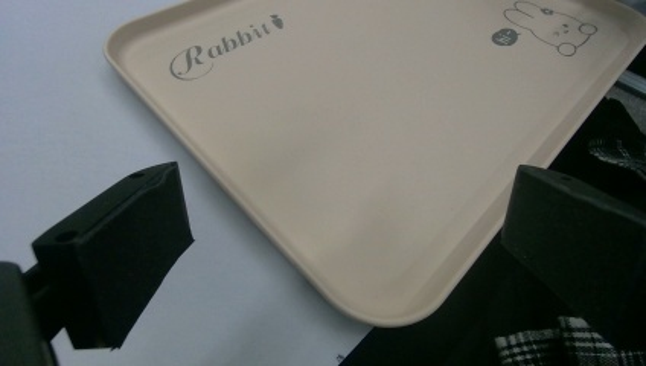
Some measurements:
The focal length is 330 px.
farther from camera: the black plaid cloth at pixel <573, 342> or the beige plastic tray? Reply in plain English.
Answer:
the beige plastic tray
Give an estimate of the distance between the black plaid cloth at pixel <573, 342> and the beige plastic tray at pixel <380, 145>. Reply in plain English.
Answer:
The distance is about 134 millimeters.
